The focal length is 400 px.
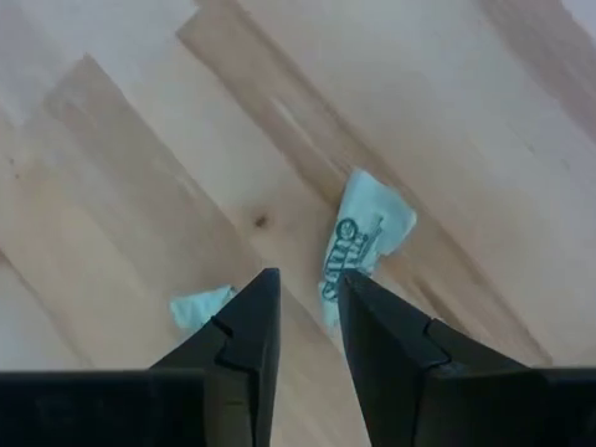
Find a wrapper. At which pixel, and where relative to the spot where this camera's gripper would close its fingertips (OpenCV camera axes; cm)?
(363, 236), offset (1.7, -1.3, 3.5)

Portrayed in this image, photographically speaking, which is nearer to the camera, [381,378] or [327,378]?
[381,378]

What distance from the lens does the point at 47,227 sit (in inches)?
6.50

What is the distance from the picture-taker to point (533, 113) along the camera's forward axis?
0.14 m

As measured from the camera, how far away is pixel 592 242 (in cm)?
13.7

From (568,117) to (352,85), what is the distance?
70 millimetres

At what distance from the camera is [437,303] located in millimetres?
147

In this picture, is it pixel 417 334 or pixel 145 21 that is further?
pixel 145 21

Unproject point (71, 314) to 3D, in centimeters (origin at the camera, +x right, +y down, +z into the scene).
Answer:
(-9.8, 3.9, 17.0)

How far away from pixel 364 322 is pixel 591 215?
0.10m

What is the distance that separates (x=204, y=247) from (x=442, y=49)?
11.0 centimetres

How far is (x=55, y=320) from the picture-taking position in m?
0.17

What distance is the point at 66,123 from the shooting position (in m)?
0.16

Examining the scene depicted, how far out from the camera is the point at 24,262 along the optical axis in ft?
0.56

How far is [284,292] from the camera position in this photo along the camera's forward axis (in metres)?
0.15

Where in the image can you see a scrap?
(200, 306)

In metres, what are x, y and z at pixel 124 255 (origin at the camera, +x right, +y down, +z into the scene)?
(-0.071, 0.013, 0.162)

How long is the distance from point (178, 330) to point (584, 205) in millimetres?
153

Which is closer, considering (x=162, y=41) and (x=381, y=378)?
(x=381, y=378)
